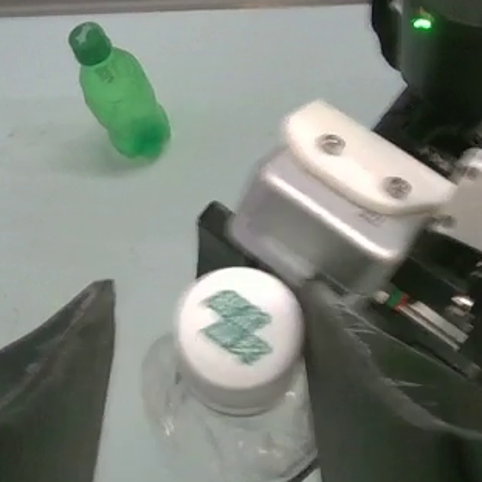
Taking image rows numbered from the top, is the row of the white cap at (x=237, y=321) minus the row of the bottle at (x=118, y=92) negative or positive? -> positive
Shooting from very close at one fixed distance, which of the bottle at (x=118, y=92) or the white cap at (x=237, y=321) would need fewer photos stitched together to cover all of it? -> the white cap
Suppose the white cap at (x=237, y=321) is dragged straight away from the green cap at (x=90, y=42). Which way does it move in the camera's view, left or right? -> right
Horizontally in the camera view, the space between the white cap at (x=237, y=321) and the bottle at (x=118, y=92) lies on which side of the white cap at (x=237, y=321), right or left? -> left
Which item needs only a narrow doorway for the arm to carry it through, the bottle at (x=118, y=92) or the white cap at (x=237, y=321)? -> the white cap
If the items were listed from top to bottom as they appear in the image, would the bottle at (x=118, y=92) come after the white cap at (x=237, y=321)? -> no
